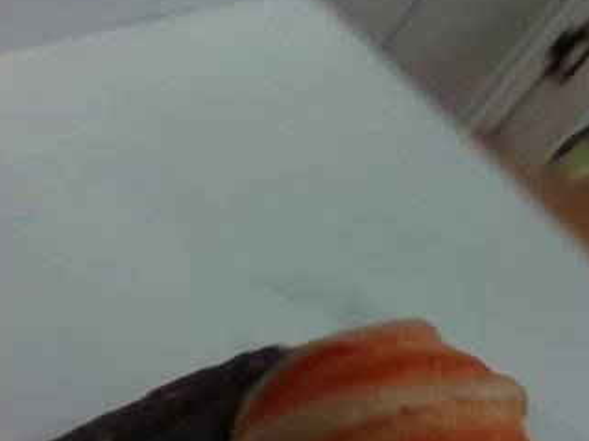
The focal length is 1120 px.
Taking the spot at column 102, row 139 as the closer one, how much farther is the spot at column 257, row 80 in centimetres?
Roughly 13.6 cm.

Depth reading at the spot at column 115, row 283 in centimetres?
It's roughly 54.4 cm from the lens.

Checking: how far is the spot at column 115, row 178 from my camera right now in centimetres?
Estimated at 60.2 cm.

Range to the spot at column 180, row 349 in centimetres?
Depth: 53.7 cm.

Distance, the spot at column 102, row 139 to the spot at column 115, row 178 in centimetres?
approx 3.0 cm

What is the distance between the camera and the spot at column 264, row 283 in centimetres?
It's 60.7 cm away.

depth from camera for the spot at column 229, row 226
(Unit: centimetres)
Roughly 62.6 cm.

What is the distance between the spot at column 115, row 283 and the spot at column 180, row 349, measured point to point in centimetres?
Estimated: 4.6 cm.

